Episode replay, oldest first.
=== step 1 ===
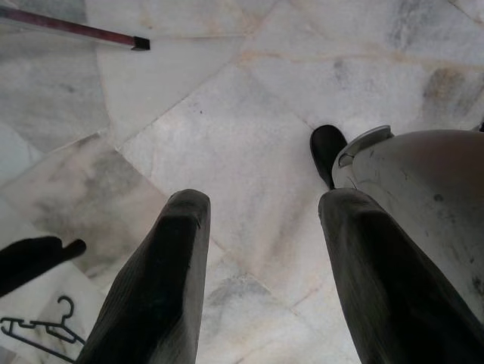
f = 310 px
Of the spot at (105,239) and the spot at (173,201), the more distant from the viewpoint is the spot at (105,239).
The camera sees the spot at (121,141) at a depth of 65.8 cm.
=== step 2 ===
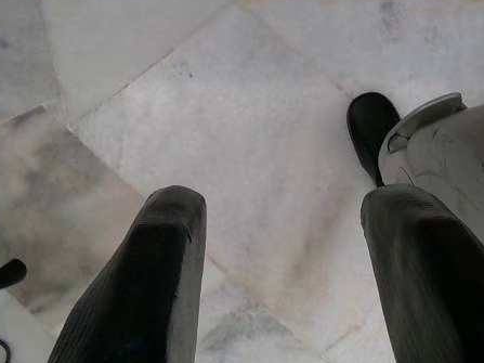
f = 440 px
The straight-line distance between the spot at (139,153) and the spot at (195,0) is 23.3 cm.
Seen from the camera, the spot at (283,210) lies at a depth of 63.6 cm.
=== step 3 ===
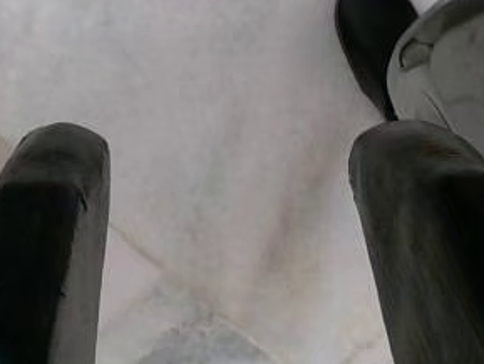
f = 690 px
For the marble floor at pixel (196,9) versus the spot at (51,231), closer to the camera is the spot at (51,231).
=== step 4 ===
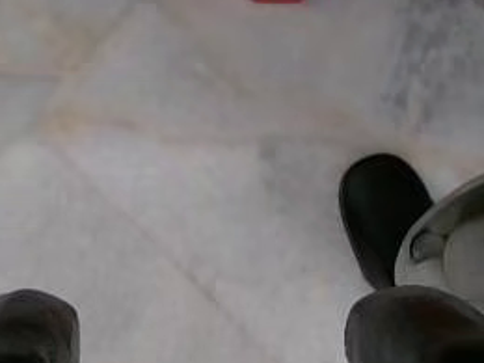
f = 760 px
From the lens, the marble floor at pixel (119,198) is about 63.9 cm away.
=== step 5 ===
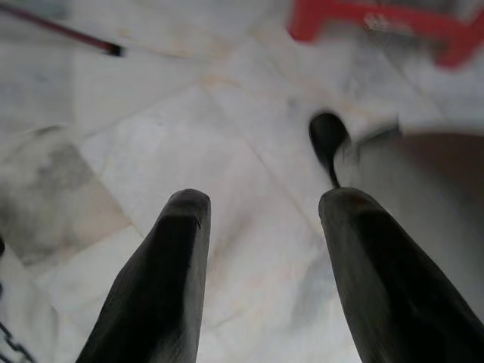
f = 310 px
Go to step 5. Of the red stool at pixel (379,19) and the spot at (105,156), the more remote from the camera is the spot at (105,156).
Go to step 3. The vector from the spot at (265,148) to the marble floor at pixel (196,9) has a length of 14.3 cm.
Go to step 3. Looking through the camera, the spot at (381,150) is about 9.5 cm away.
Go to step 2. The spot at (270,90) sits 61.2 cm from the camera.
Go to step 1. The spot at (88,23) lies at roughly 62.7 cm from the camera.
